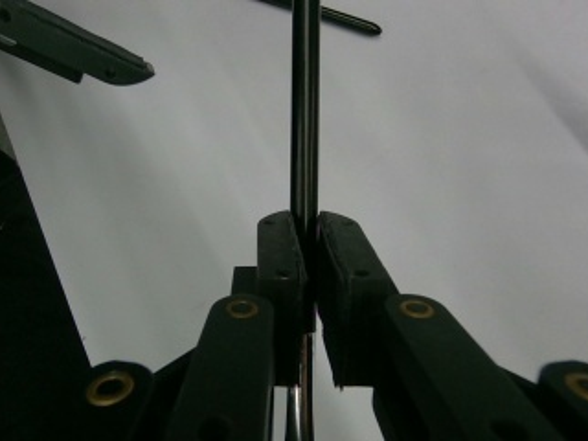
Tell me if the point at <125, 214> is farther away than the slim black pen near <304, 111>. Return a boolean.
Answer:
True
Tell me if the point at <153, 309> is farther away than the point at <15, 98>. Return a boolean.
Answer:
False
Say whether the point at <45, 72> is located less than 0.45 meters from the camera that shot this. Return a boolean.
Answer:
True
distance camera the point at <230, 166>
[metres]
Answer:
Around 0.240 meters
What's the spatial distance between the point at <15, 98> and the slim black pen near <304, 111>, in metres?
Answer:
Around 0.265 meters
